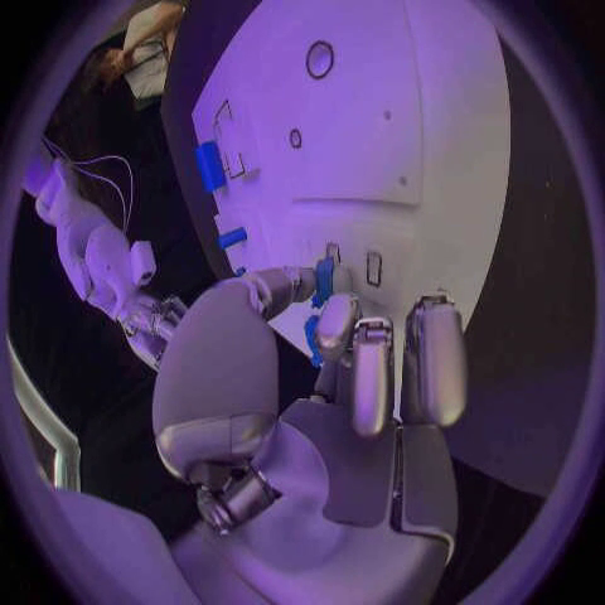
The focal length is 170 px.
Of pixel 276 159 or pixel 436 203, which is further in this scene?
pixel 276 159

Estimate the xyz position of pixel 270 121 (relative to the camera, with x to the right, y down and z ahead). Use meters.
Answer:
(-0.031, -0.132, 0.118)

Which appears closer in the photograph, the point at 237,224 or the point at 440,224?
the point at 440,224

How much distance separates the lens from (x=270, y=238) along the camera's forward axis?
0.641ft

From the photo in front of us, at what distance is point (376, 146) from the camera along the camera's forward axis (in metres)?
0.084

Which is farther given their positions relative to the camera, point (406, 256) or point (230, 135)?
point (230, 135)

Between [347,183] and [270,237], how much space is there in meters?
0.112

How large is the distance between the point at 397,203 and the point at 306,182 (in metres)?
0.073

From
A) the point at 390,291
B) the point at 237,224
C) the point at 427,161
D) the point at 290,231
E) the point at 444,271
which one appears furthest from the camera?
the point at 237,224

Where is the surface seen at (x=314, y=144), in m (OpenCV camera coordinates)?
(0.007, -0.097, 0.107)

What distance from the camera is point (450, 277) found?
3.71 inches

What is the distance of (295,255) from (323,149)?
0.301 ft

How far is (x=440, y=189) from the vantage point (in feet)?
0.249

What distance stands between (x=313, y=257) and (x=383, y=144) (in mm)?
102

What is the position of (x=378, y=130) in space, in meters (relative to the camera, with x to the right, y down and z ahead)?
(0.045, -0.086, 0.078)

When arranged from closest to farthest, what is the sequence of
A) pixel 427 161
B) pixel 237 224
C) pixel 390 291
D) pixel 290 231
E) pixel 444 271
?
pixel 427 161, pixel 444 271, pixel 390 291, pixel 290 231, pixel 237 224

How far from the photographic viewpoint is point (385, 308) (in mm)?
139

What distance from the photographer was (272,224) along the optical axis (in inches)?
7.14

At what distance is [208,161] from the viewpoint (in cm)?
18.0

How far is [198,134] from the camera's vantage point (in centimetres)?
19.2

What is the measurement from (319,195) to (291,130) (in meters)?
0.052

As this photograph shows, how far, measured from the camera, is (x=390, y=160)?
8.4 centimetres

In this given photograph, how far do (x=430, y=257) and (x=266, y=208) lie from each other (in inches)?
6.36
